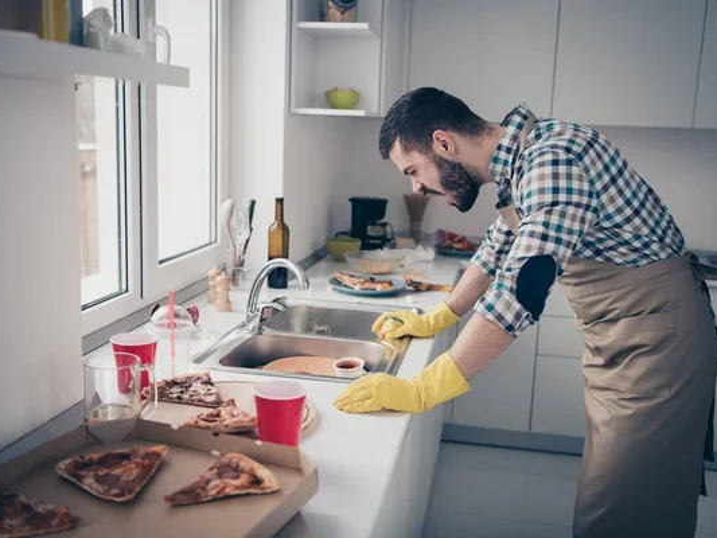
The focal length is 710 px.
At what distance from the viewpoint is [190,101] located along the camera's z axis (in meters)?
2.39

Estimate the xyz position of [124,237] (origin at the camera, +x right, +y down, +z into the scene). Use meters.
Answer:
(-0.64, -0.09, 1.95)

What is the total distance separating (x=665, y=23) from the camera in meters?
2.99

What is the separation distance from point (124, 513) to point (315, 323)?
4.59 feet

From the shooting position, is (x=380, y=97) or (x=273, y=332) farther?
(x=380, y=97)

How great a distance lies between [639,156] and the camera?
3389 millimetres

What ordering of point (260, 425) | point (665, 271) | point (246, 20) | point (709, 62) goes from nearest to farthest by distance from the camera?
1. point (260, 425)
2. point (665, 271)
3. point (246, 20)
4. point (709, 62)

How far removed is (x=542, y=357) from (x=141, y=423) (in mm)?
2277

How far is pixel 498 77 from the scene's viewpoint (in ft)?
10.4

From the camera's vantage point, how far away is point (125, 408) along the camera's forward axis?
120 cm

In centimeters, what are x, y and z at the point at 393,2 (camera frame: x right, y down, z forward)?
(14, -110, 292)

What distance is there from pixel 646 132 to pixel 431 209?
1.09m

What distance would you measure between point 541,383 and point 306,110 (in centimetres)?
157

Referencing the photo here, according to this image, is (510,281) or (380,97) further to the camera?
(380,97)

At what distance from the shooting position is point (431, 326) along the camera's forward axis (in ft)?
6.78

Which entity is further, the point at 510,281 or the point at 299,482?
the point at 510,281

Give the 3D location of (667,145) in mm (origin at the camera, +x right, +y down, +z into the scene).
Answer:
(1469, -584, 3363)

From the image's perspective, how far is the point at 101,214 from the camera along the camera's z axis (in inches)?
77.4

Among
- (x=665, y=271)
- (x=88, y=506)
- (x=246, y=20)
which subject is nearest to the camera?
(x=88, y=506)

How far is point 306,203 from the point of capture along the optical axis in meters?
2.97

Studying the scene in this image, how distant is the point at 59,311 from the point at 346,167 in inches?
100

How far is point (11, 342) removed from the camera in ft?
3.68

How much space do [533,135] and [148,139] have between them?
1.04 metres
